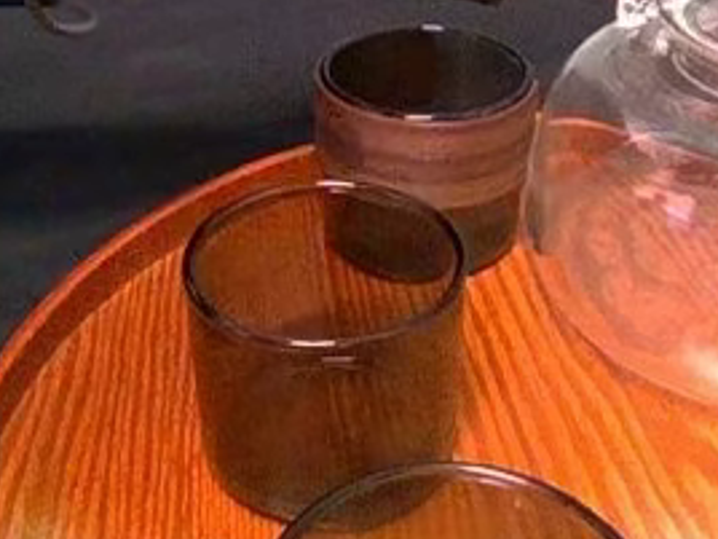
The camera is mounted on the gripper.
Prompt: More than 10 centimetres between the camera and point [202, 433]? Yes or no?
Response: Yes

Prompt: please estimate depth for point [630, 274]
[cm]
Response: About 28.3 centimetres

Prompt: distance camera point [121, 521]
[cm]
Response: About 26.0 centimetres

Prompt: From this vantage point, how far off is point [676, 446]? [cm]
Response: About 28.0 centimetres

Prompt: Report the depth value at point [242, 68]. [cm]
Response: About 48.1 centimetres

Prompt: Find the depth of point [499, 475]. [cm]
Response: About 19.0 centimetres

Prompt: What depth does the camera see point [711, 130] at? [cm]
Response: About 26.6 centimetres

